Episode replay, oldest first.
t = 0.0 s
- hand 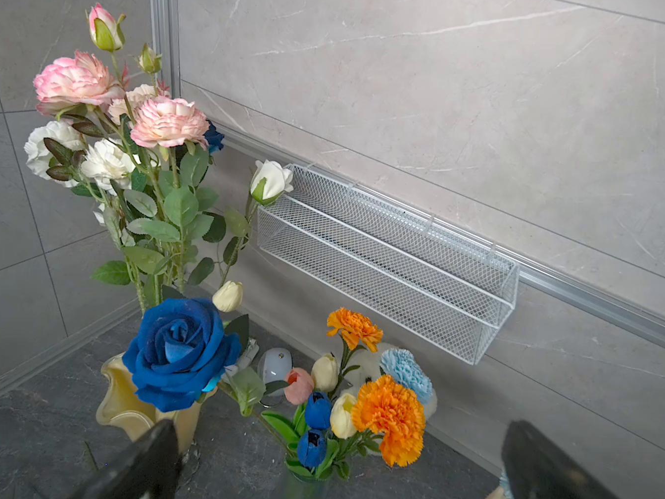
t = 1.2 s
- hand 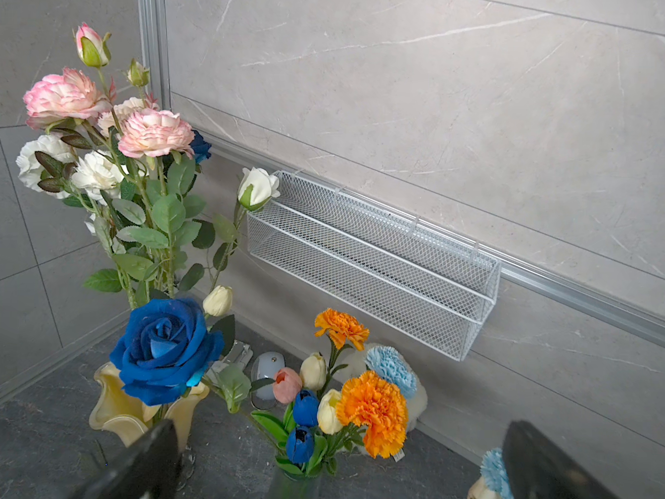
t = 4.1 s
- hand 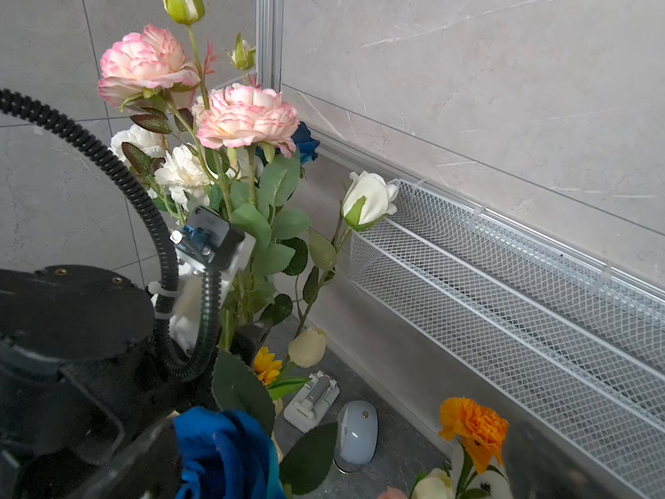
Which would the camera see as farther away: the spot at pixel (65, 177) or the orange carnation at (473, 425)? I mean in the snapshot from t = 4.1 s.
the spot at pixel (65, 177)
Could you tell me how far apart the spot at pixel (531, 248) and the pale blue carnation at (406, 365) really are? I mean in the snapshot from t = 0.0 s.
0.283 m
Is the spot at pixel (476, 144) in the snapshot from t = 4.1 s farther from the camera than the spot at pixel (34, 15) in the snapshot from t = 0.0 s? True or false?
false
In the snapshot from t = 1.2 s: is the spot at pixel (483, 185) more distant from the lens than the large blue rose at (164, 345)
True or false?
true
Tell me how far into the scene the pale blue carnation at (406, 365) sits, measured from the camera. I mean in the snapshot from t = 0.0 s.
0.389 m
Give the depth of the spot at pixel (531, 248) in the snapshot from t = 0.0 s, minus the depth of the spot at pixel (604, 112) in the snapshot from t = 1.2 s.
0.104 m
